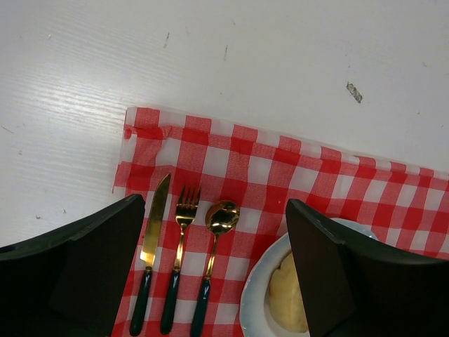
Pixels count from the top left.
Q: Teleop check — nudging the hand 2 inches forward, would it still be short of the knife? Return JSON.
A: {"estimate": true}
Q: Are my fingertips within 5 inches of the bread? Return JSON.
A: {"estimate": false}
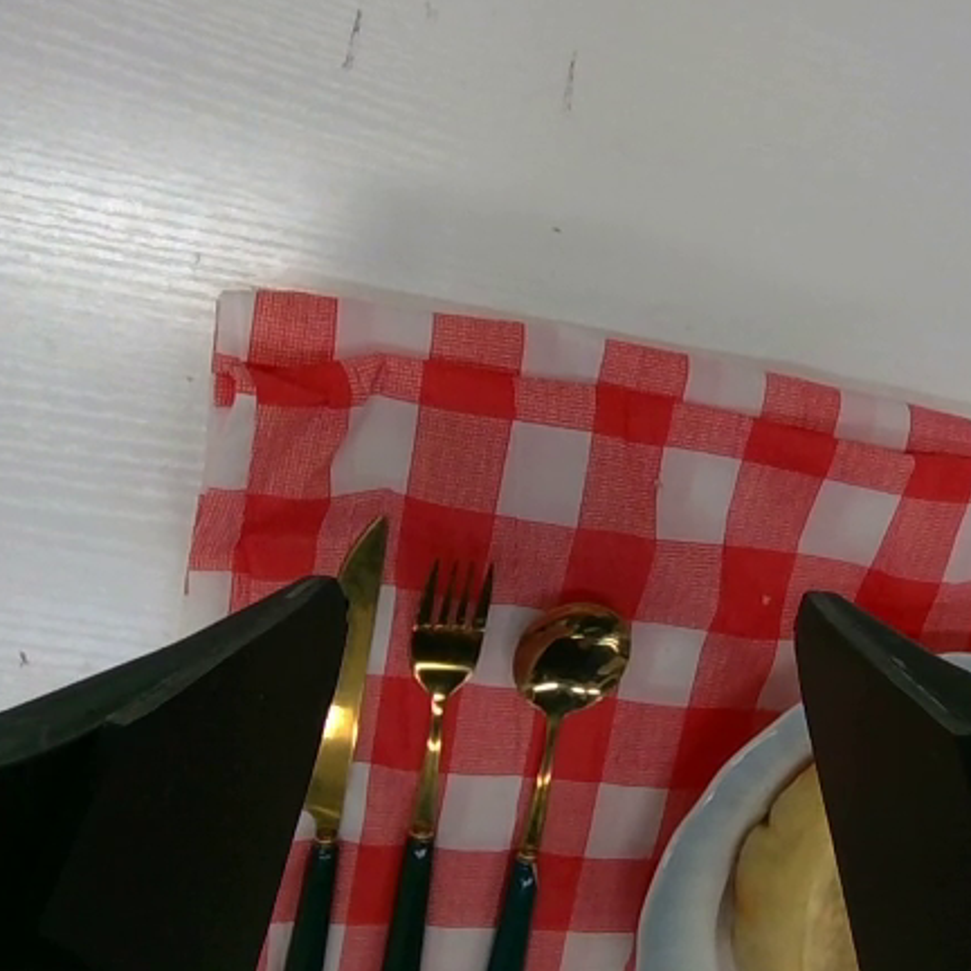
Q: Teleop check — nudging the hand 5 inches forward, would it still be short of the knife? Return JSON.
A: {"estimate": false}
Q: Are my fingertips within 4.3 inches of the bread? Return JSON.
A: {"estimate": false}
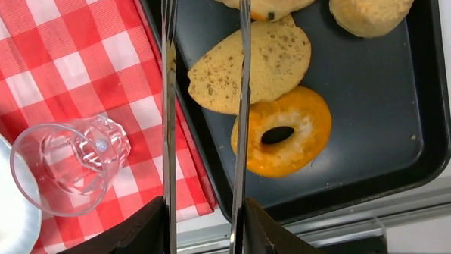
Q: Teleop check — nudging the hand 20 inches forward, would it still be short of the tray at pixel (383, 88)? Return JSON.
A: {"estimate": false}
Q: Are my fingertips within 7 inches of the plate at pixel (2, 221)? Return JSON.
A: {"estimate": false}
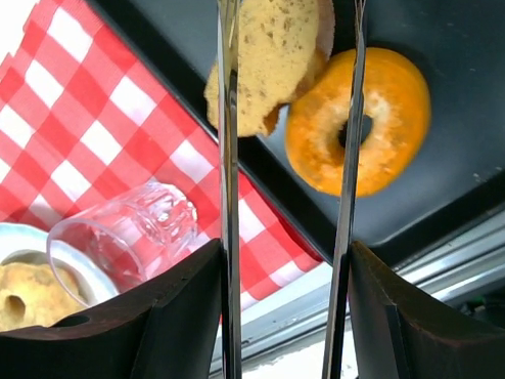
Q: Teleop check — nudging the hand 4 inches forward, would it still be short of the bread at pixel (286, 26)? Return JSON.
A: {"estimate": true}
